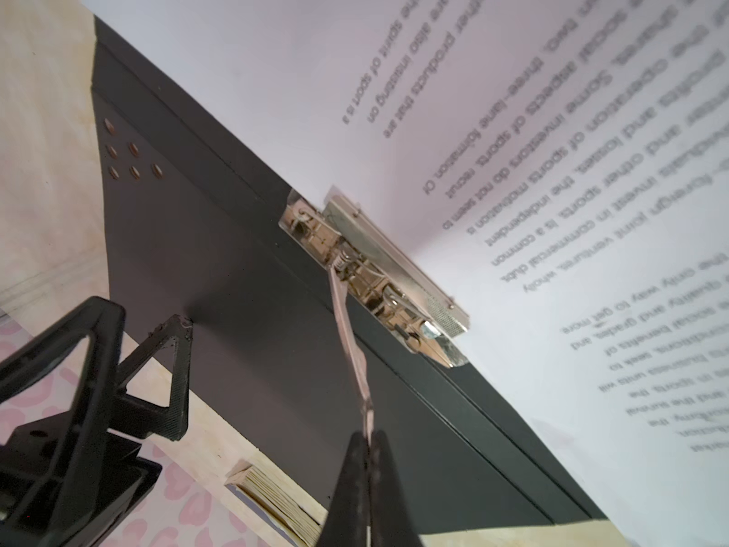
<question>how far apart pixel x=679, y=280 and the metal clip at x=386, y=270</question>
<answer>86 mm</answer>
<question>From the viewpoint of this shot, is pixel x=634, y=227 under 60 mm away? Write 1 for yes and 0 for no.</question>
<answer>0</answer>
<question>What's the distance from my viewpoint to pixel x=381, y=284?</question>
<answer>126 mm</answer>
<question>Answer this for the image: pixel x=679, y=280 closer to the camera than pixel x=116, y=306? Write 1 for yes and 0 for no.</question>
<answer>1</answer>
